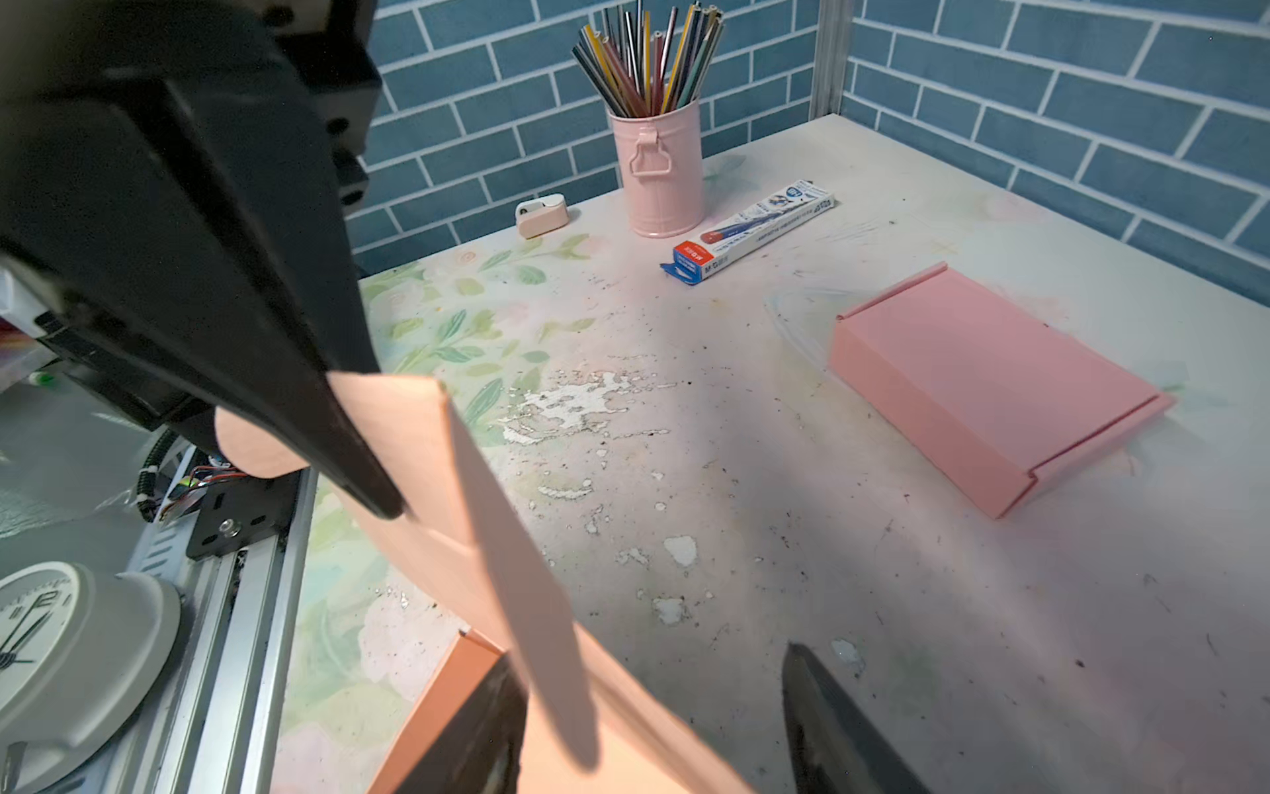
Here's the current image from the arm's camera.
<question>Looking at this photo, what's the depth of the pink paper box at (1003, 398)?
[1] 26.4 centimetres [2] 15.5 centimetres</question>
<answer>[1] 26.4 centimetres</answer>
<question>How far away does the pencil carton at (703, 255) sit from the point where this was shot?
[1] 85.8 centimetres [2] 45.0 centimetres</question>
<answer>[2] 45.0 centimetres</answer>
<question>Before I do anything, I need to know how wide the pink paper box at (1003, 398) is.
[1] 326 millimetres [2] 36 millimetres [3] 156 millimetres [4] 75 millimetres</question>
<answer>[3] 156 millimetres</answer>
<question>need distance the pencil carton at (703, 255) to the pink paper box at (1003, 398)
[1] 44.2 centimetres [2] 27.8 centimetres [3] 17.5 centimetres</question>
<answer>[2] 27.8 centimetres</answer>
